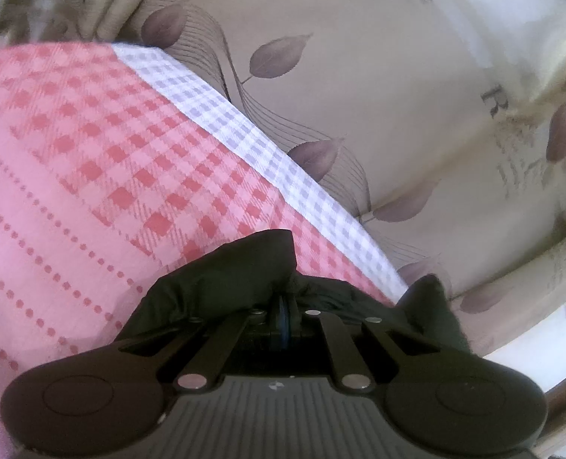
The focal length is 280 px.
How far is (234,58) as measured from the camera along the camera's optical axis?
315 mm

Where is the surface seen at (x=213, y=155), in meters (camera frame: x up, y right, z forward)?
(0.064, -0.060, 0.235)

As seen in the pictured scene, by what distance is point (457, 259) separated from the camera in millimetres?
381

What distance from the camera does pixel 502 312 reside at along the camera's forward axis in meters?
0.396

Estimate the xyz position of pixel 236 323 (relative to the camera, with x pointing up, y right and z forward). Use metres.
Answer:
(-0.032, -0.016, 0.093)

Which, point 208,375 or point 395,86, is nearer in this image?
point 208,375

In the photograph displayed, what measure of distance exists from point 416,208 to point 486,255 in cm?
15.8

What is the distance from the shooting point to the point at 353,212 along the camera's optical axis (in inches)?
15.66

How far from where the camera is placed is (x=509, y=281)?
0.365 m

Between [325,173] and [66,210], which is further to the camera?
[325,173]

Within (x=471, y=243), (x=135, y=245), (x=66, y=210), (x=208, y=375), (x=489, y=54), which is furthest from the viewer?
(x=471, y=243)

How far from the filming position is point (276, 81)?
0.327m

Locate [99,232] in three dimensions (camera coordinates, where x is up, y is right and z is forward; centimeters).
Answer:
(0.0, -8.5, 11.1)

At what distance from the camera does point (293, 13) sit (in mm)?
267

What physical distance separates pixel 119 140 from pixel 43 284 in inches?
4.44

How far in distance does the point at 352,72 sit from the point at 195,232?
27.6cm

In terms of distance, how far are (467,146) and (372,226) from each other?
0.177 meters

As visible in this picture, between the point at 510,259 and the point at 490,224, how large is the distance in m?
0.093

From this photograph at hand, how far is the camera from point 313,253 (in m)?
0.266

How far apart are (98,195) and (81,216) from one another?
0.018 m

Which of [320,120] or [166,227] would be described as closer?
[166,227]

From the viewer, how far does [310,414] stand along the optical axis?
49 mm

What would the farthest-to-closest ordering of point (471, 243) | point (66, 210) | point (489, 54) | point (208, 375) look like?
point (471, 243) > point (489, 54) > point (66, 210) > point (208, 375)
